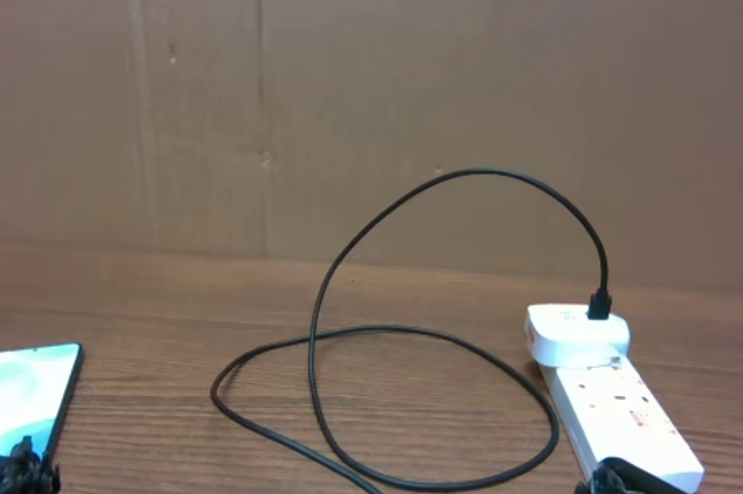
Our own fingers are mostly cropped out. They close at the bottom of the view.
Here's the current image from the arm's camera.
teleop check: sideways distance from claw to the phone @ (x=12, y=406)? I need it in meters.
From here, 0.228 m left.

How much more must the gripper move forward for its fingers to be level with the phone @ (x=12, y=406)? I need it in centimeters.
23.7 cm along the approach axis.

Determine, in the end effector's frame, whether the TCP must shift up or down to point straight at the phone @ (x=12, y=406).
Move the gripper down.

